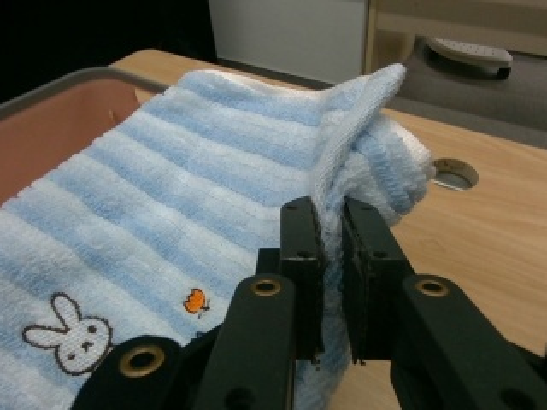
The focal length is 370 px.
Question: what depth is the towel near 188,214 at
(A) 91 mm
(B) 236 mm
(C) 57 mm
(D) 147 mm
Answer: D

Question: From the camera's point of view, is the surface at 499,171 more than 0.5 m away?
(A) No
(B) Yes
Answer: A

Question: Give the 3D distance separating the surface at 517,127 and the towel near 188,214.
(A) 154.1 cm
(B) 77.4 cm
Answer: A

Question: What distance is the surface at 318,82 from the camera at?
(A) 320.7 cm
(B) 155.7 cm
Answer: B

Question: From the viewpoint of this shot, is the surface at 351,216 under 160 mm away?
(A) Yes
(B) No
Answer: A

